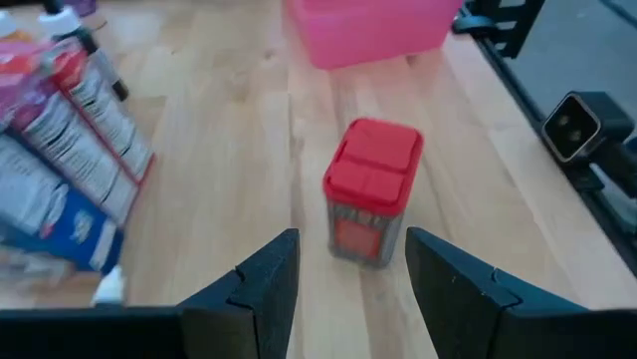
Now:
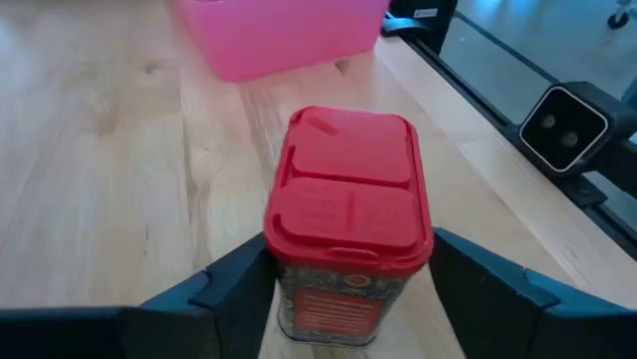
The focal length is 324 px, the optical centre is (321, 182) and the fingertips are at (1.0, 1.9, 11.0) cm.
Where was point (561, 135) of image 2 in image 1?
[570, 132]
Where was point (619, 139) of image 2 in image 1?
[611, 140]
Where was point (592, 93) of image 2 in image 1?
[599, 101]
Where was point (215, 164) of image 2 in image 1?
[308, 127]
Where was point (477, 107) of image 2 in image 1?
[518, 102]
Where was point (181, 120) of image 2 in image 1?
[288, 95]
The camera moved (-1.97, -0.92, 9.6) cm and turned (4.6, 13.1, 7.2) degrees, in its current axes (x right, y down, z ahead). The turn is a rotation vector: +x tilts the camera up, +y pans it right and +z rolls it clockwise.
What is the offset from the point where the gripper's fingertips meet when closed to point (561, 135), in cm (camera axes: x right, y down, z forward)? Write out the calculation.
In image 1: (570, 132)
Lens distortion: small
With the camera's turn undone = (570, 132) rotated by (-4.6, -13.1, -7.2) degrees = (461, 141)
Shift in x = 461 − 561 = -100 px
Pixels from centre = 461 − 321 = 140 px
Depth = (focal length × move right − pixels from centre × move ahead) / shift = (324 × (-1.97) − 140 × 9.6) / (-100) = (-638.28 − 1344) / (-100) = -1982.28 / (-100) = 19.8 cm
Right of the camera ≈ 14.9 cm
Down from the camera ≈ -3.0 cm
From the fingertips = (right, down, depth) − fingertips = (14.9, -3.0, 19.8) − (1.0, 1.9, 11.0) = (13.9, -4.9, 8.8) cm
If I closed now, would that point be between the fingertips? no
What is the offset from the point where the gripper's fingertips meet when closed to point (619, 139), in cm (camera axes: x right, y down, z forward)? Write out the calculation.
In image 1: (611, 140)
Lens distortion: small
With the camera's turn undone = (611, 140) rotated by (-4.6, -13.1, -7.2) degrees = (492, 144)
Shift in x = 492 − 619 = -127 px
Pixels from centre = 492 − 321 = 171 px
Depth = (focal length × move right − pixels from centre × move ahead) / shift = (324 × (-1.97) − 171 × 9.6) / (-127) = (-638.28 − 1641.6) / (-127) = -2279.88 / (-127) = 18.0 cm
Right of the camera ≈ 16.8 cm
Down from the camera ≈ -2.5 cm
From the fingertips = (right, down, depth) − fingertips = (16.8, -2.5, 18.0) − (1.0, 1.9, 11.0) = (15.8, -4.4, 7.0) cm
If I closed now, would that point be between the fingertips? no
